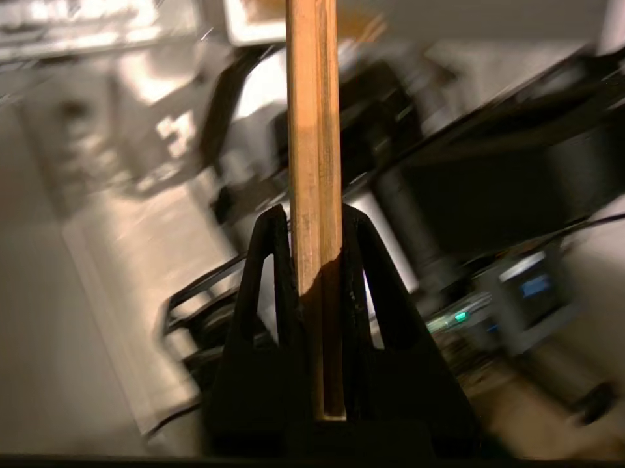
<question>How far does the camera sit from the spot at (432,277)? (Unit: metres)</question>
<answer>The range from the camera to the spot at (432,277) is 0.523 m.</answer>
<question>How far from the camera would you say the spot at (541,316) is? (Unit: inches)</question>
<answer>The camera is separated from the spot at (541,316) by 21.3 in.</answer>
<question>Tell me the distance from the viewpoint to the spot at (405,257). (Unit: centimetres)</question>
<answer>Along the camera's viewing axis, the spot at (405,257) is 50.7 cm out.</answer>
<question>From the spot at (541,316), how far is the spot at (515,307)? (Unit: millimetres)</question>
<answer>The direct distance between the spot at (541,316) and the spot at (515,307) works out to 42 mm.</answer>
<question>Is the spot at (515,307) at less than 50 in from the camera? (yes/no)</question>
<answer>Yes.</answer>
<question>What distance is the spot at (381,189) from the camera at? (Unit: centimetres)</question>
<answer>The spot at (381,189) appears at a camera distance of 48.8 cm.</answer>
